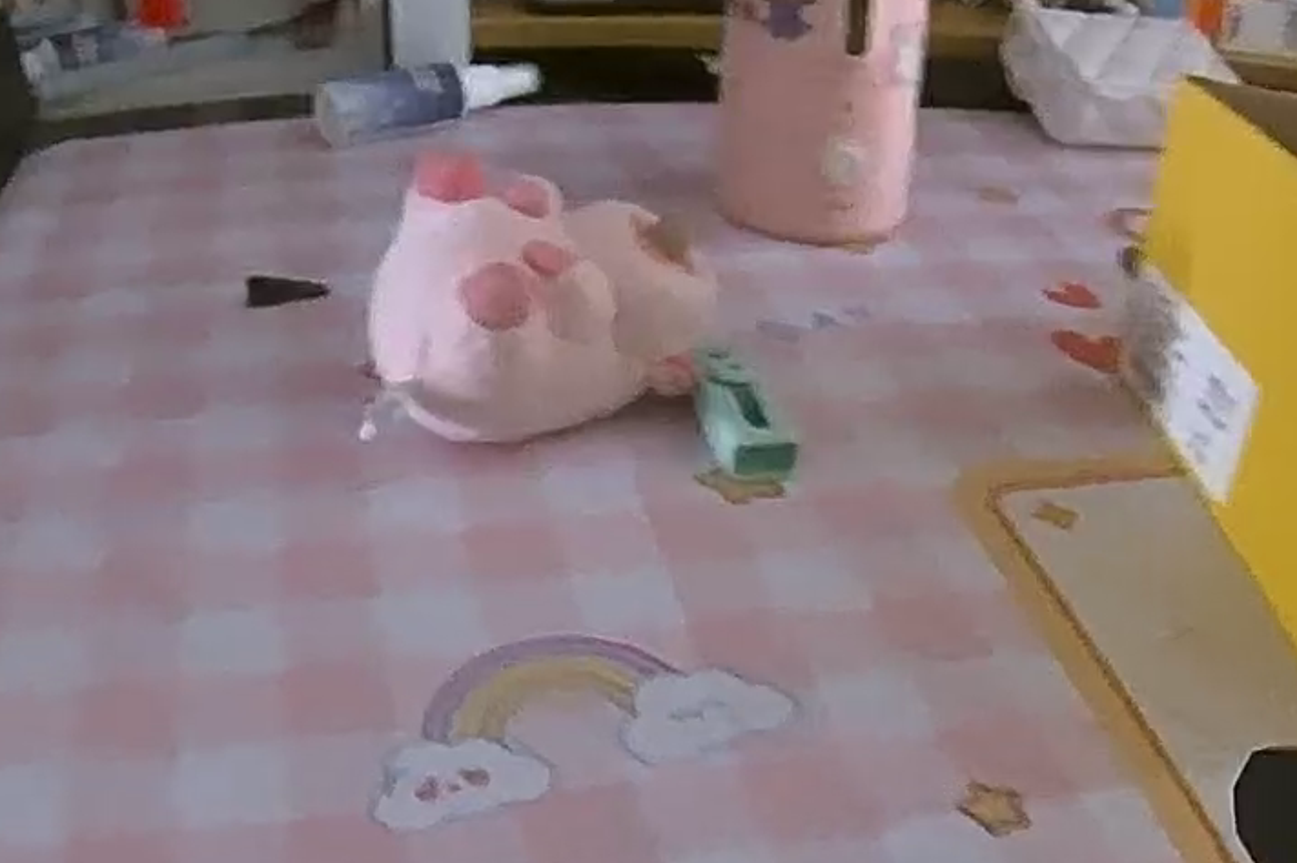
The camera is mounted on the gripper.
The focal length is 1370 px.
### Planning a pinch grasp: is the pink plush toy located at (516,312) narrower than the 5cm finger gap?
no

